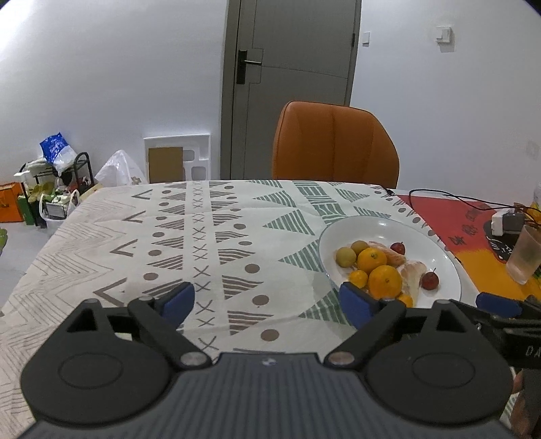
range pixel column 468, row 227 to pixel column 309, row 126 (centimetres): 54.4
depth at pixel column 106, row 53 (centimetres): 109.1
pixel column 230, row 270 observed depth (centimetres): 29.8
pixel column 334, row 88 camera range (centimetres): 152.3
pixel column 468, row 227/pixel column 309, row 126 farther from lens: pixel column 309, row 126
